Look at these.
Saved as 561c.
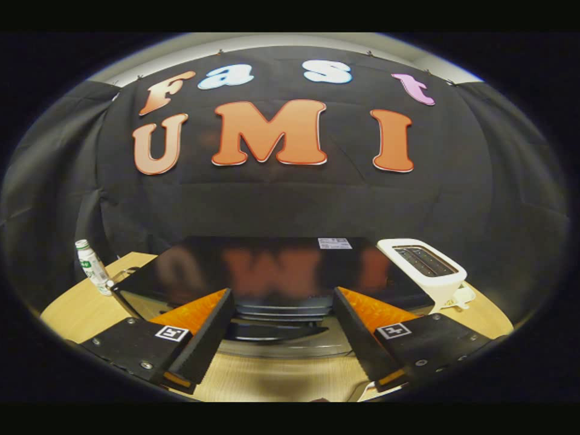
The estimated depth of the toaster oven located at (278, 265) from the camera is 23.1 cm.
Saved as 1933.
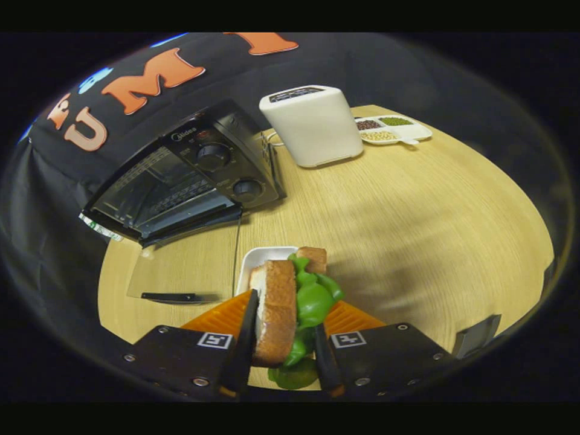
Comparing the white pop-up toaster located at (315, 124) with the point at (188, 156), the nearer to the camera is the point at (188, 156).
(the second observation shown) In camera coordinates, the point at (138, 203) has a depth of 36.4 cm.
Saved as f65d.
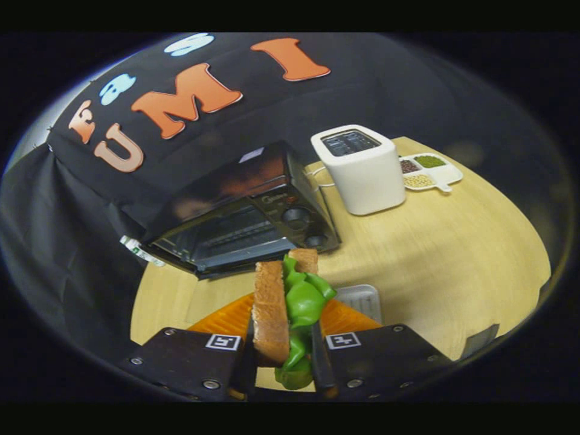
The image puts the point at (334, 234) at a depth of 29.0 cm.
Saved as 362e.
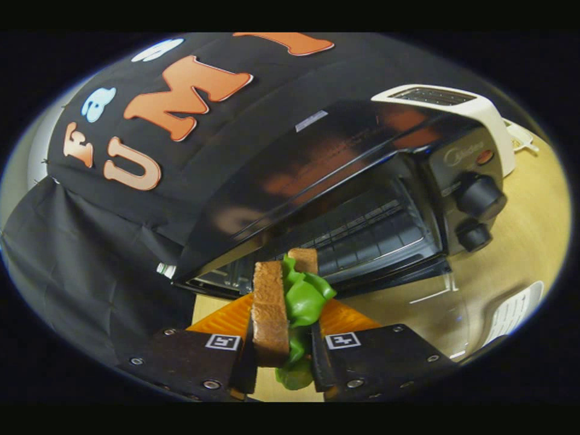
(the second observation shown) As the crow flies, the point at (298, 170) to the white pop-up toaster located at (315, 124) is 9.8 cm.
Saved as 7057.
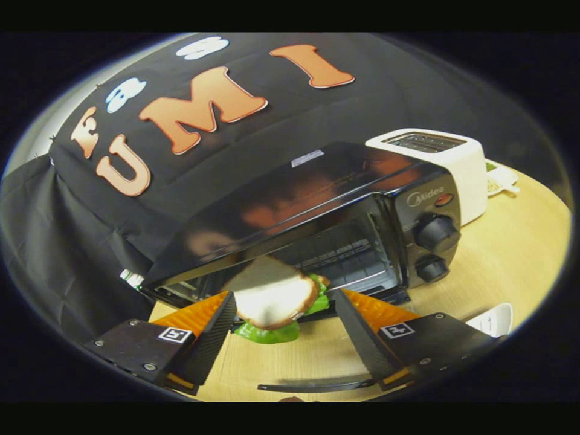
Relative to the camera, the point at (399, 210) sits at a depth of 11.8 cm.
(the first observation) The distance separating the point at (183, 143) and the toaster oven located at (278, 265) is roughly 58.5 cm.
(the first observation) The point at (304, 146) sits 54.5 cm from the camera.
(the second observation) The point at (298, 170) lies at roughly 32.1 cm from the camera.
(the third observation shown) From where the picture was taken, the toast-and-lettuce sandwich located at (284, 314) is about 8.9 cm away.
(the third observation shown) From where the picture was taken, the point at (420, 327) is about 17.5 cm away.
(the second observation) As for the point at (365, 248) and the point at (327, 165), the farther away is the point at (327, 165).
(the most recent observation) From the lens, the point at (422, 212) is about 11.9 cm away.
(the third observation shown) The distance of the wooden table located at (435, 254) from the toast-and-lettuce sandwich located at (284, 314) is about 27.0 cm.
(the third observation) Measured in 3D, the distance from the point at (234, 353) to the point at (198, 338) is 1.9 cm.
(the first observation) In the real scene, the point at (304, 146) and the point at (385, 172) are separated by 27.0 cm, point to point.
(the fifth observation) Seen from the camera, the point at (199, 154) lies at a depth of 53.2 cm.
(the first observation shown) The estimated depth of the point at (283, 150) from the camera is 54.5 cm.
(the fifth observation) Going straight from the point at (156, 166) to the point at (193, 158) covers 15.5 cm.
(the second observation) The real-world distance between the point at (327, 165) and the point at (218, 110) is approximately 18.8 cm.
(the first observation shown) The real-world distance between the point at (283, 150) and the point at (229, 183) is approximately 19.9 cm.
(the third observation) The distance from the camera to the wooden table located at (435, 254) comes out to 23.7 cm.
